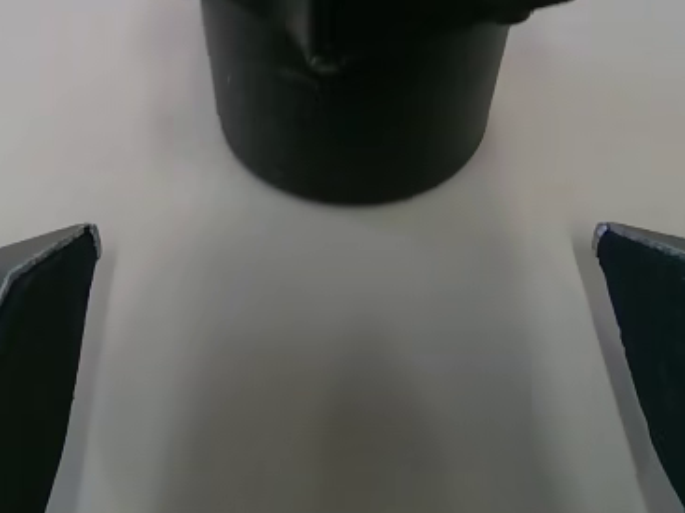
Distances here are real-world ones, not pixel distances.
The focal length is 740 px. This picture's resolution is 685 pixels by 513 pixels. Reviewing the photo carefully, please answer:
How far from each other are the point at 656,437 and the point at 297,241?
0.057 m

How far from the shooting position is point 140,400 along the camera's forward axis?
10.2cm

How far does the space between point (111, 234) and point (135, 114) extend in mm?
27

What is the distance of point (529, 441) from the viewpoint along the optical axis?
3.92 inches

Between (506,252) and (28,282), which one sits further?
(506,252)

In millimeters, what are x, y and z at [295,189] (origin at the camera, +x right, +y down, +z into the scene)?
(-8, -11, 117)

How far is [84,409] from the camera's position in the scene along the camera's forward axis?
0.333ft

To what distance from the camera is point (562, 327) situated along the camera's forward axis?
10.9 cm

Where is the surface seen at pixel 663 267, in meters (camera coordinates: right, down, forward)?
(0.036, 0.001, 0.086)

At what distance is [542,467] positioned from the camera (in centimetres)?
9.8

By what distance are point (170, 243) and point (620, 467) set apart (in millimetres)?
72

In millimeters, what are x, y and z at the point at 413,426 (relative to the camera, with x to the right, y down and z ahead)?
(9, 22, 100)

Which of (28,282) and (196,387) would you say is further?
(196,387)

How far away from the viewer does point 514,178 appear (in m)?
0.124

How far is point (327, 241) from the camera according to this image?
0.118m

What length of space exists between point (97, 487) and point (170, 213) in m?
0.045

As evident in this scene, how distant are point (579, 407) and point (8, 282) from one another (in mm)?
74

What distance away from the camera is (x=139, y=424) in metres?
0.100

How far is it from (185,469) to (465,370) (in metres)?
0.040

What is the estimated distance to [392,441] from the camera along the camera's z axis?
0.099 meters
